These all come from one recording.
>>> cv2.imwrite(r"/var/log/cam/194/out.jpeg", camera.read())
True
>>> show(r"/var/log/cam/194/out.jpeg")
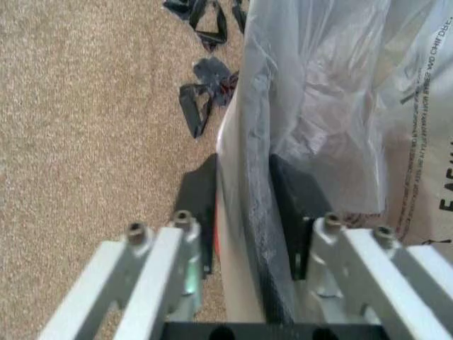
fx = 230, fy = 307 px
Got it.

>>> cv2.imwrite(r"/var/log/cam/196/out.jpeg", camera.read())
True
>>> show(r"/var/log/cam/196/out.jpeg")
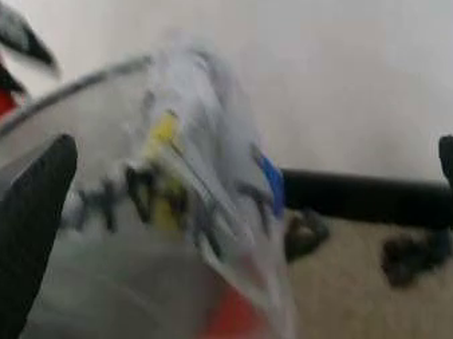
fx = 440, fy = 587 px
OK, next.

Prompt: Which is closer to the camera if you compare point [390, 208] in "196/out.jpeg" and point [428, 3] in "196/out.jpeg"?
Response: Point [428, 3] in "196/out.jpeg".

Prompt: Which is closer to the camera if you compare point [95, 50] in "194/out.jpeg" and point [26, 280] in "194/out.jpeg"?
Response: Point [26, 280] in "194/out.jpeg".

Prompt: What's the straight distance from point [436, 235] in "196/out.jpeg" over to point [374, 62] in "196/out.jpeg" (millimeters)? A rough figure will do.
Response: ~177 millimetres.

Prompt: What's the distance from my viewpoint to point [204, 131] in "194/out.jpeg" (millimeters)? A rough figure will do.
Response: ~344 millimetres.

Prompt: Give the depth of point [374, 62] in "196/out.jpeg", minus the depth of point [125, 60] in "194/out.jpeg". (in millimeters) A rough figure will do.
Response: 174 millimetres.

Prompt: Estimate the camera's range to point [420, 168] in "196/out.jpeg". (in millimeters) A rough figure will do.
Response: ~531 millimetres.

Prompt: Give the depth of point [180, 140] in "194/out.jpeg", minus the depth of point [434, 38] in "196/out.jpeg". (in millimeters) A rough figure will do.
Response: -126 millimetres.

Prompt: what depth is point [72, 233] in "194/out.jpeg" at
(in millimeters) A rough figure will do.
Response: ~289 millimetres.

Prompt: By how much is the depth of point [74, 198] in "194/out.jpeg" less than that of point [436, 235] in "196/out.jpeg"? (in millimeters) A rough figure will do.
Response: 245 millimetres.

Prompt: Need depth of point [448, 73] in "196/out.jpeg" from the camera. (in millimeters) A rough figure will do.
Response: ~468 millimetres.

